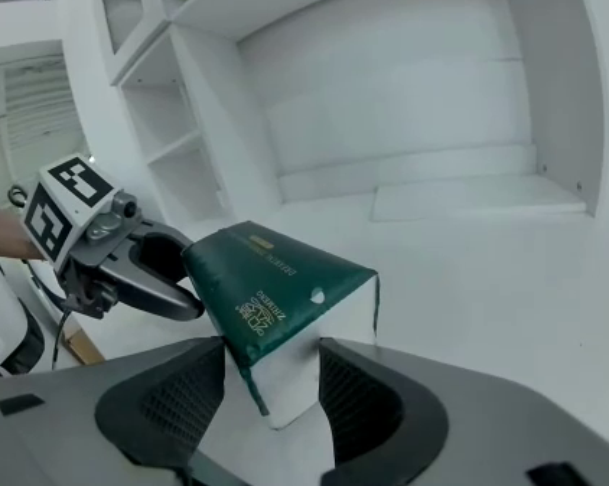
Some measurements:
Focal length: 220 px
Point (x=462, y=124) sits 0.408m from the camera.
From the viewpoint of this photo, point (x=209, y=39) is 0.370m away.
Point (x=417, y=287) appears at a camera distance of 0.237m.
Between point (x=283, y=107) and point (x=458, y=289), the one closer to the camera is point (x=458, y=289).
